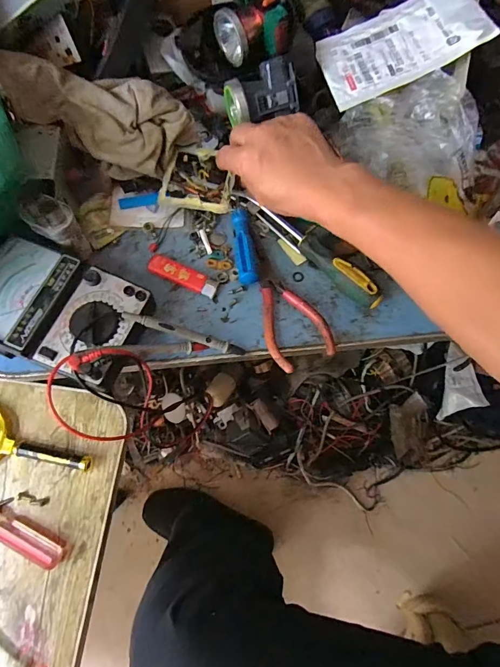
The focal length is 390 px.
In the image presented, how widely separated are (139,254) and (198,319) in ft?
0.341

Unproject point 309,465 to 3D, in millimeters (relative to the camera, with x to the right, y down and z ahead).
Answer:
(119, 264, 771)

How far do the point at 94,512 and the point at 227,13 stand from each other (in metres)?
0.530

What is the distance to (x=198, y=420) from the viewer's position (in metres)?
0.664

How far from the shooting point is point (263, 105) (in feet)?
1.432

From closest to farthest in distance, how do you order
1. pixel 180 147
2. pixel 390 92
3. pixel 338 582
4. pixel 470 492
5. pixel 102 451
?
pixel 102 451 → pixel 390 92 → pixel 180 147 → pixel 338 582 → pixel 470 492

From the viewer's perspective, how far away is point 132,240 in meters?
0.448

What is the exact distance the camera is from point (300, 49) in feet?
1.445

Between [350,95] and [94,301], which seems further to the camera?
[350,95]

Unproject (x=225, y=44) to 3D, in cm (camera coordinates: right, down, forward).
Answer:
(-2.8, -33.9, 45.3)

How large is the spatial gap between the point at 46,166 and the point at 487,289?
41.1 centimetres

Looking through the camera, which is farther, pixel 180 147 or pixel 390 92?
pixel 180 147

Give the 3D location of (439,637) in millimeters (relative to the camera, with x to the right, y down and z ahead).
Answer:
(327, 524, 665)

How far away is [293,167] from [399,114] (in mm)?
163

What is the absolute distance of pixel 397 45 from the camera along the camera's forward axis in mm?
428

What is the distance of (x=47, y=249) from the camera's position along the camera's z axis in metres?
0.396

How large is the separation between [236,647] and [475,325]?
356 millimetres

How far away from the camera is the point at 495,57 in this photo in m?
0.458

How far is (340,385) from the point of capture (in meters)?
0.764

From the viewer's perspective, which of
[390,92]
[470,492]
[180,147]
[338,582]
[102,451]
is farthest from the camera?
[470,492]

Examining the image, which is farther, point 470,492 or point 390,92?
point 470,492

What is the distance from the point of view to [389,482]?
81.2 centimetres

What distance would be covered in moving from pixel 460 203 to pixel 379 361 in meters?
0.424
